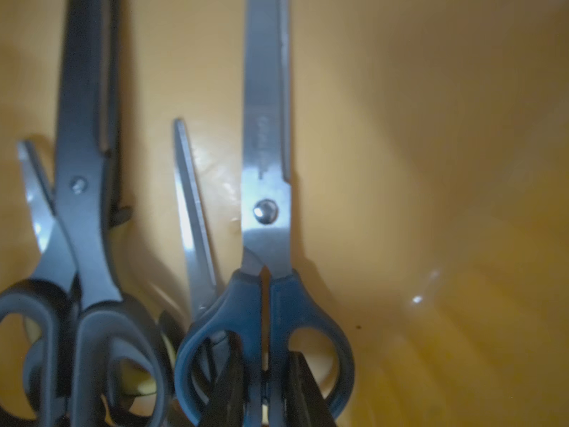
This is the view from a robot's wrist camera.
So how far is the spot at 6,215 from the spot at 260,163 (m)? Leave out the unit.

0.100

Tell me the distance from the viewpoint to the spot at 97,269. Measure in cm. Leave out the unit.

7.9

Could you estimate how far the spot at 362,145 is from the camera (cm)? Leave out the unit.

8.9

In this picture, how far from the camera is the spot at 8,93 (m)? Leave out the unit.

0.080

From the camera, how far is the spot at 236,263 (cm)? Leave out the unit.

9.9

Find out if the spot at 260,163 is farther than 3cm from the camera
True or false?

true

